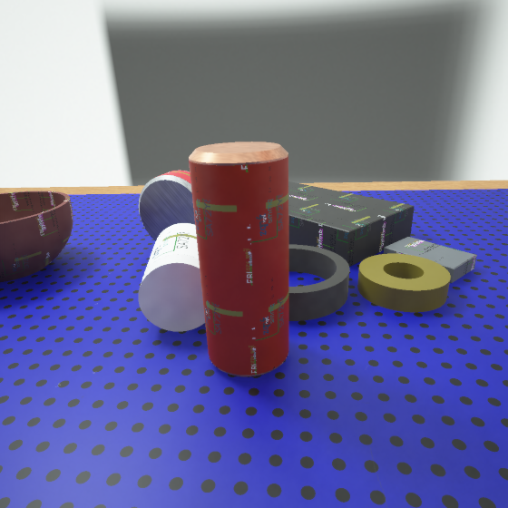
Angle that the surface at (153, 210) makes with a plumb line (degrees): 0 degrees
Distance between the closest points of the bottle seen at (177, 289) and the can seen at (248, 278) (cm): 1.2 cm
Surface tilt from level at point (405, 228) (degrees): 90 degrees
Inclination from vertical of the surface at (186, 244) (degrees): 76 degrees
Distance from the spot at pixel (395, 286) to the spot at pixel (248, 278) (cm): 14.4 cm
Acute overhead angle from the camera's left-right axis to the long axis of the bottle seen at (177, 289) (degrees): 84 degrees
